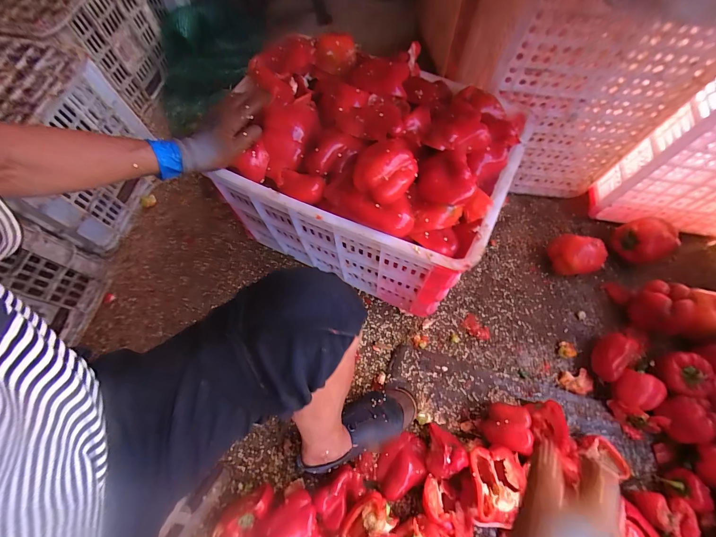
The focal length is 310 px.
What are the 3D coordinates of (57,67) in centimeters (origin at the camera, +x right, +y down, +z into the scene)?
(-57.6, -38.6, 60.1)

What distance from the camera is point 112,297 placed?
690mm

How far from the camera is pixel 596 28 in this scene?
45.0 centimetres

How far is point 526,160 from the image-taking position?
69.5 centimetres

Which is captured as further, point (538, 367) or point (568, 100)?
point (538, 367)

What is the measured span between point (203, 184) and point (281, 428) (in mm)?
623

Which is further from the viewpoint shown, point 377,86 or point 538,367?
point 538,367

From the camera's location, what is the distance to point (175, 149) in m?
0.44

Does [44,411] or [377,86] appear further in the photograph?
[377,86]

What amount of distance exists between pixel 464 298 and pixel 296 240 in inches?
15.49

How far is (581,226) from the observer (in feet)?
2.52

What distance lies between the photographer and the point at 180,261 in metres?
0.73

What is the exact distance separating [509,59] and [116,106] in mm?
776

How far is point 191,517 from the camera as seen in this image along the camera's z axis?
1.787 feet

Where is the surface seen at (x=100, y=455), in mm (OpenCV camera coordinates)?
(-223, 162, 271)

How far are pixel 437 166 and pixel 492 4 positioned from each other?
1.340ft

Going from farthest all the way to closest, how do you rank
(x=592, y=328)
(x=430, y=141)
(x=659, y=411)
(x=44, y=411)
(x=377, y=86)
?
(x=592, y=328)
(x=659, y=411)
(x=377, y=86)
(x=430, y=141)
(x=44, y=411)

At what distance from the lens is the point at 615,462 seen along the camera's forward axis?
555mm

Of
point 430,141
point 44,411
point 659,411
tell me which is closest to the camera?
point 44,411

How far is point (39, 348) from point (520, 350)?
74.0 centimetres

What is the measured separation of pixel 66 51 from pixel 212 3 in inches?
17.21

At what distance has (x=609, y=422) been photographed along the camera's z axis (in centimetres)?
59.6

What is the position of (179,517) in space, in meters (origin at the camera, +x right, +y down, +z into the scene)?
(-0.307, 0.428, 0.537)
